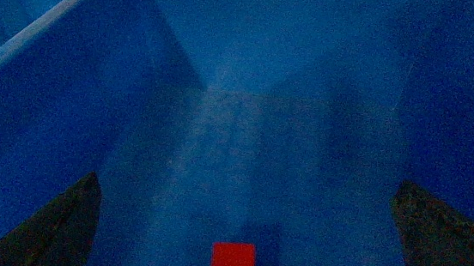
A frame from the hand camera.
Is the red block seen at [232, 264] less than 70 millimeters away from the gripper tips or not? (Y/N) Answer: N
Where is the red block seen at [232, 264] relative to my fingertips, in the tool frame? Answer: 1 millimeter right; 150 millimeters down; 80 millimeters forward
